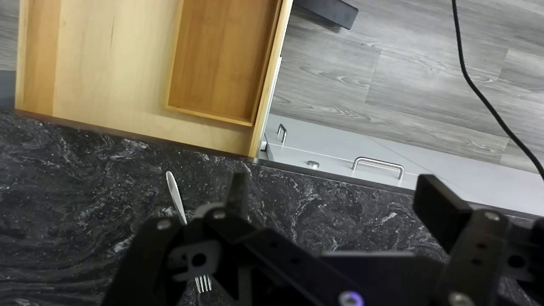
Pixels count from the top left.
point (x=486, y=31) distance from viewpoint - 1.327 m
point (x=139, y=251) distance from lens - 0.094 m
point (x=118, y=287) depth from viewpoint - 0.081 m
